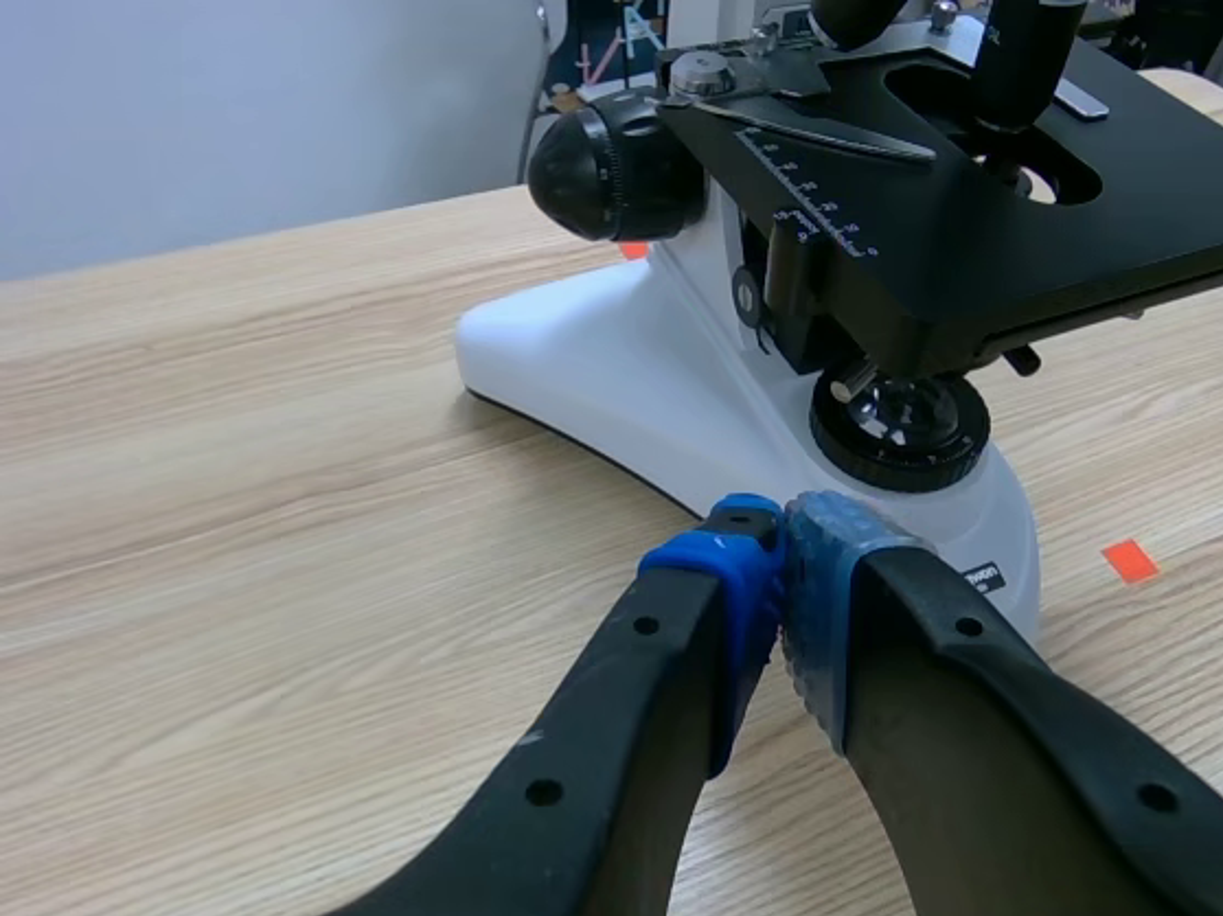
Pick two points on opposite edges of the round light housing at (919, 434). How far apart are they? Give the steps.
Actual size ≈ 6.2 cm
Endpoints: (811, 433), (986, 435)
Size in pixels = √((986 - 811)² + (435 - 433)²) = 175 px
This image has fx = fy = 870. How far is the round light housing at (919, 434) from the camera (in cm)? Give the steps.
Depth = focal length · actual size / size in pixels = 870 · 6.2 / 175 = 30.8 cm
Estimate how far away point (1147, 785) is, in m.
0.068
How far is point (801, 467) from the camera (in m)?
0.314
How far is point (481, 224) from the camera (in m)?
0.518
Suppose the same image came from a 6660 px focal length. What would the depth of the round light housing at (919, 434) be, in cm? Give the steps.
Depth = focal length · actual size / size in pixels = 6660 · 6.2 / 175 = 236.0 cm
